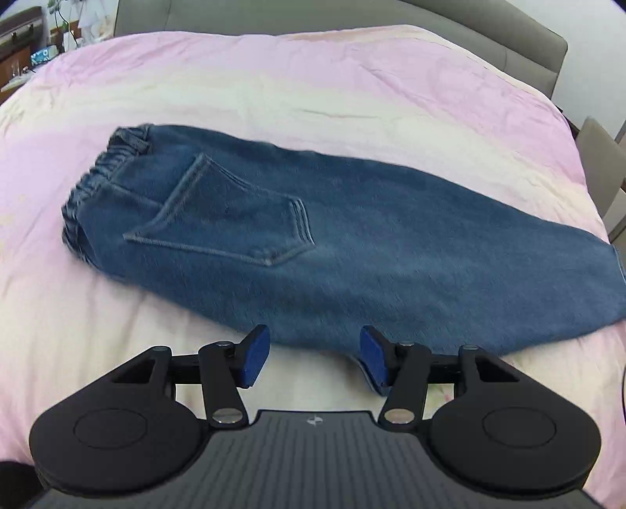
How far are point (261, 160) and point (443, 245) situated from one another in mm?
218

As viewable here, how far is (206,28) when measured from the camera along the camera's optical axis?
703mm

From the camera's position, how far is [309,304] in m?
0.215

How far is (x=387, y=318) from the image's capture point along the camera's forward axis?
22.3cm

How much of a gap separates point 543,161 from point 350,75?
546 millimetres

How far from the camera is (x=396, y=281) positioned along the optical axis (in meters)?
0.245

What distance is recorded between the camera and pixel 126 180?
0.215m

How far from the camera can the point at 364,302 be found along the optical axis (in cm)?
22.5

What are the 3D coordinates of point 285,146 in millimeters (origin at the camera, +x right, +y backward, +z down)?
(-36, -354, -147)

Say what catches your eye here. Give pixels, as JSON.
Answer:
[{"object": "grey headboard", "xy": [469, 27]}, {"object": "plant", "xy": [53, 4]}]

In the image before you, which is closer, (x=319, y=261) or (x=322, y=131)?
(x=319, y=261)

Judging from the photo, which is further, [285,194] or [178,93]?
[178,93]

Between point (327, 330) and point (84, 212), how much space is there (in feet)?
0.748

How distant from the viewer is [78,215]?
189 mm

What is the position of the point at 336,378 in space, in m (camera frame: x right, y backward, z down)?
(0.016, -0.200, 0.086)

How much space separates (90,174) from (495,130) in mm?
777

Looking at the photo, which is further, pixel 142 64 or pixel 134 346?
pixel 142 64

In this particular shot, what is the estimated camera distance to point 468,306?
0.249m
